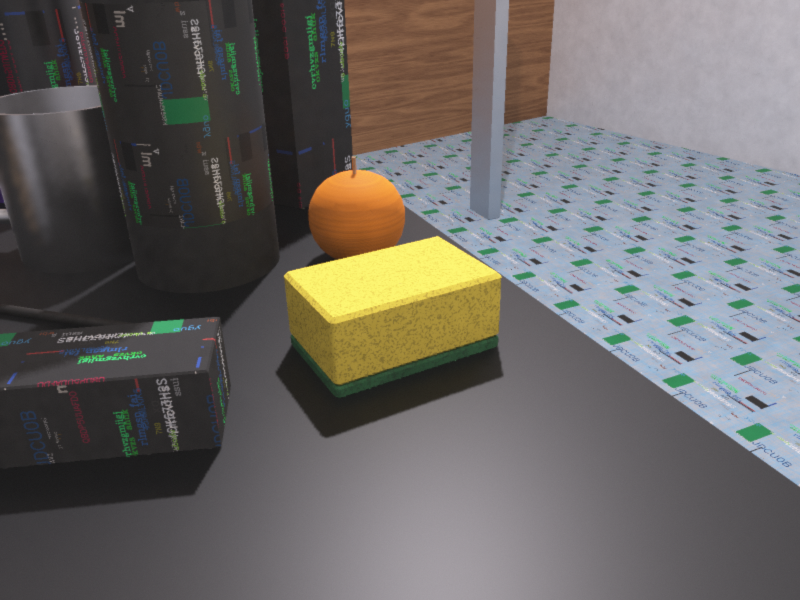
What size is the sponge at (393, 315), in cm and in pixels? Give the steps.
Physical size ≈ 10.3 cm
Endpoints: (291, 340), (500, 290)
Size in pixels = √((500 - 291)² + (340 - 290)²) = 215 px
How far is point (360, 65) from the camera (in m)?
3.60
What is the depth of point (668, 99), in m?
3.74
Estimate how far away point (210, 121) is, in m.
0.37
